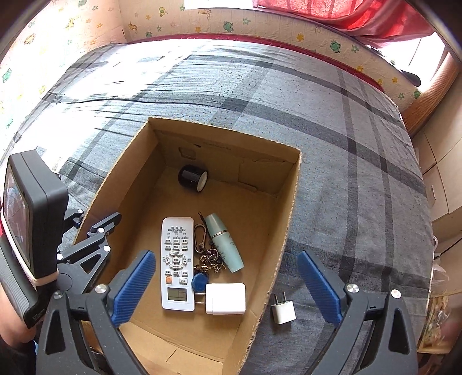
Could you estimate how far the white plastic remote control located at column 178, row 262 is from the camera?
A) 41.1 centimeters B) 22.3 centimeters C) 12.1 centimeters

B) 22.3 centimeters

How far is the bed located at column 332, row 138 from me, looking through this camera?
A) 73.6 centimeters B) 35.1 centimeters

B) 35.1 centimeters

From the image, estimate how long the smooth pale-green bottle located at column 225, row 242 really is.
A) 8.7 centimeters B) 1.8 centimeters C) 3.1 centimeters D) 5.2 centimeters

A) 8.7 centimeters

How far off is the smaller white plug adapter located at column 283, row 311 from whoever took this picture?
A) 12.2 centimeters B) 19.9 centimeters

B) 19.9 centimeters

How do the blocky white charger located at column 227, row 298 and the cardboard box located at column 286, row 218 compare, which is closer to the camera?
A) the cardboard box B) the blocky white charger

A) the cardboard box

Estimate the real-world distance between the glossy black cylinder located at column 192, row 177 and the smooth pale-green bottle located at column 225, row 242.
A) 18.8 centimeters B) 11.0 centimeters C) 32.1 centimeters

B) 11.0 centimeters

